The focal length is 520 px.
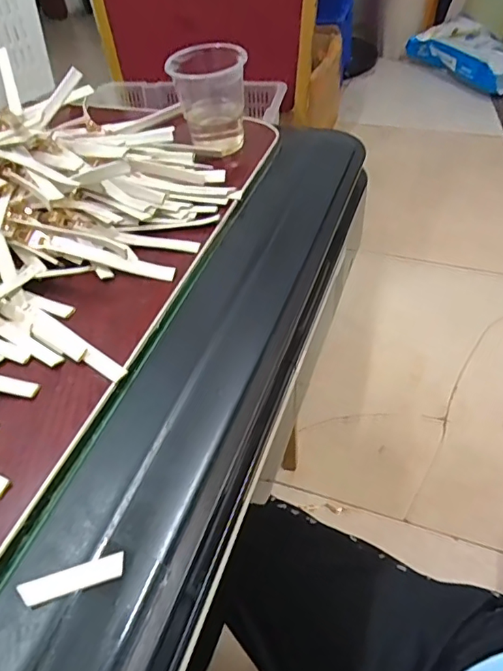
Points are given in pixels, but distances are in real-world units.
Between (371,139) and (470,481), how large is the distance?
1.26 m

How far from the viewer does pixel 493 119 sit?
2424mm

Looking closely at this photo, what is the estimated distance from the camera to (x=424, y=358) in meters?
1.26

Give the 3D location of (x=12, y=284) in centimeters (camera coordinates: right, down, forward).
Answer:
(-16.4, -3.5, 35.5)

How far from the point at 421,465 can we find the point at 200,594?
95.7cm

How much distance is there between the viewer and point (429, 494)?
1.05 meters

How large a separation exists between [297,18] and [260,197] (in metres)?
0.68

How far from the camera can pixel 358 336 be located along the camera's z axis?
1270mm

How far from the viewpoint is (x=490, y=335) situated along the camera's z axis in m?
1.32

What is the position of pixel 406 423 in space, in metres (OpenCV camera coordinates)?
(0.353, 0.199, 1.176)

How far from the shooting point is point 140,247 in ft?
1.27

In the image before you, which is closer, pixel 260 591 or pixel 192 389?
pixel 192 389

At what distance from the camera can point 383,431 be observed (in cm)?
116.8

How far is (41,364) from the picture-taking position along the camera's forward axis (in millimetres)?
319

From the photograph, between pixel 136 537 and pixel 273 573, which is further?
pixel 273 573

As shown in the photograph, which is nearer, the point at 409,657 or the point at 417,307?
the point at 409,657

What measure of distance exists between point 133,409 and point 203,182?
8.77 inches

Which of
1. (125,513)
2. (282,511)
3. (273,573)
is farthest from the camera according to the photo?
(282,511)

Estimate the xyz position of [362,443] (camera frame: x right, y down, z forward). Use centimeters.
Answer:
(24.8, 24.1, 115.2)

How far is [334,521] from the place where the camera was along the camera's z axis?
1.01m

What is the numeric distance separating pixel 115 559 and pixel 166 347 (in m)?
0.13

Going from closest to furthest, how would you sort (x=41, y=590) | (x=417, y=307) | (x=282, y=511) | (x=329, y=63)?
1. (x=41, y=590)
2. (x=282, y=511)
3. (x=417, y=307)
4. (x=329, y=63)

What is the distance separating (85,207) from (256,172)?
15.1 centimetres
